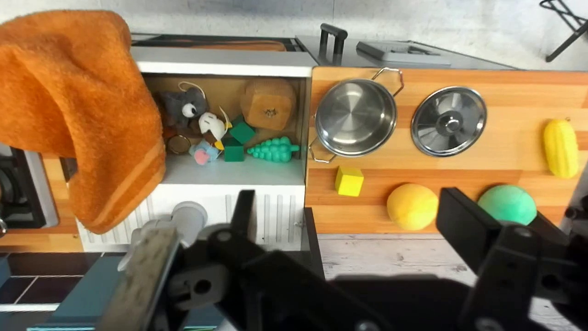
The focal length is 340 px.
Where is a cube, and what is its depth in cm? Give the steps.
Location: (349, 181)
Edge pixels: (347, 196), (351, 168)
Apparent size = sqrt((351 - 347)**2 + (196 - 168)**2) = 28 px
Real size ~ 3.8 cm
Distance = focal length * real size / apparent size = 340 * 3.8 / 28 = 46.1 cm
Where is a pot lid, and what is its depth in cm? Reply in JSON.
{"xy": [448, 121], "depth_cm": 43.2}
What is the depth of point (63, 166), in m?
0.463
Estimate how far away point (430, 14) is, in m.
0.930
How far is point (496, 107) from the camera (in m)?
0.431
